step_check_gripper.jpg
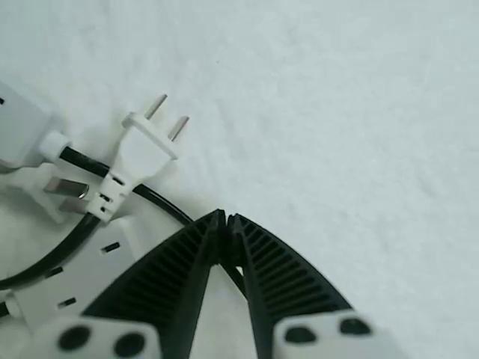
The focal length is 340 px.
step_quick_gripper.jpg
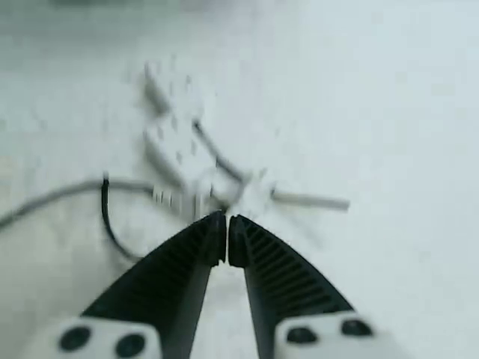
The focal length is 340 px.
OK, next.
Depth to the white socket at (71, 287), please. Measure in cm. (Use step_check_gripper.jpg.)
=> around 12.3 cm
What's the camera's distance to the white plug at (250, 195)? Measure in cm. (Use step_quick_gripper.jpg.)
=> around 22.7 cm
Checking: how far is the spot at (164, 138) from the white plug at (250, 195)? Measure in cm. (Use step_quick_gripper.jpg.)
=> around 7.0 cm
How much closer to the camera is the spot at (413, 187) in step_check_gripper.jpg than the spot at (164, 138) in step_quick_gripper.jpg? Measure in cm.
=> 8.1 cm
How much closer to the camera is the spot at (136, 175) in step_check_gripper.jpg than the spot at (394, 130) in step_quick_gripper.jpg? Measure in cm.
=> 15.3 cm
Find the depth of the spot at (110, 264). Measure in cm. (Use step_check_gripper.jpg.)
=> around 12.4 cm
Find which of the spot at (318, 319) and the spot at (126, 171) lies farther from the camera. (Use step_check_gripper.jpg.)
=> the spot at (126, 171)
